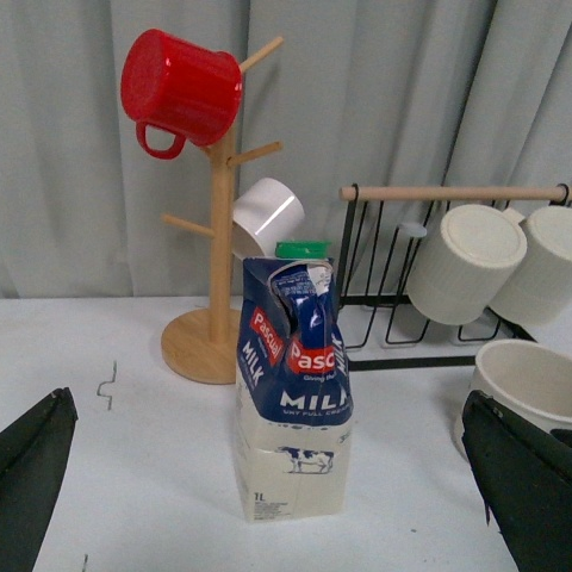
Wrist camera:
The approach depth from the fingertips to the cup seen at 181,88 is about 28.5 centimeters.
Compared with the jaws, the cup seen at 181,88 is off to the left.
